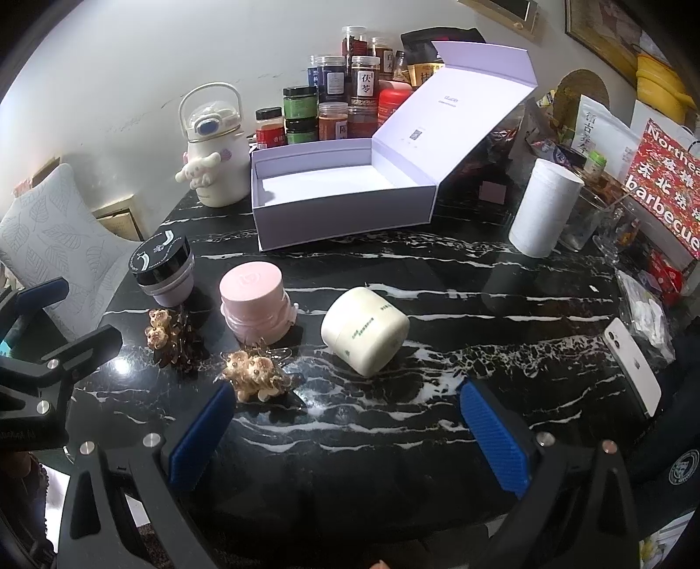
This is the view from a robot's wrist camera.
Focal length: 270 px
**Distance from pixel (273,511) to the tipped cream plastic jar at pixel (365,331), in cm?**
14.2

**Estimate depth: pixel (364,362). (Unit: cm)**
17.5

**The tipped cream plastic jar at pixel (365,331) — depth, in cm?**
17.4

**Tell me how far it is between pixel (481,220) and pixel (142,226). (Unit: cm)**
108.1

